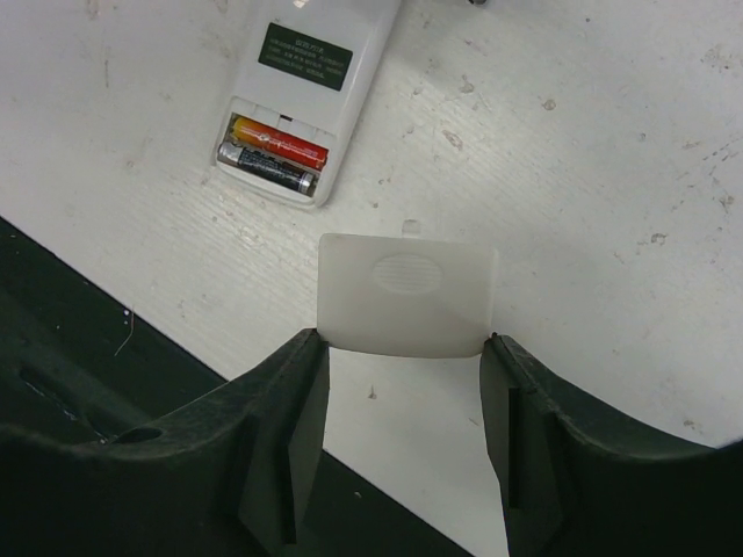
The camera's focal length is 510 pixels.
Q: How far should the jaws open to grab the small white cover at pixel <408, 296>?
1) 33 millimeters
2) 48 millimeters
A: 2) 48 millimeters
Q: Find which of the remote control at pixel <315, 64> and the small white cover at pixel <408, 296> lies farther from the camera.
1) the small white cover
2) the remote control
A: 2) the remote control
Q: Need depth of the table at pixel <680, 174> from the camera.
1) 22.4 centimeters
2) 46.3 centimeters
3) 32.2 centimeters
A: 1) 22.4 centimeters
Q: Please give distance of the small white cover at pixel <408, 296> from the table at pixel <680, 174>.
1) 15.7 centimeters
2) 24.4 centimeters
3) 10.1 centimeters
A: 1) 15.7 centimeters
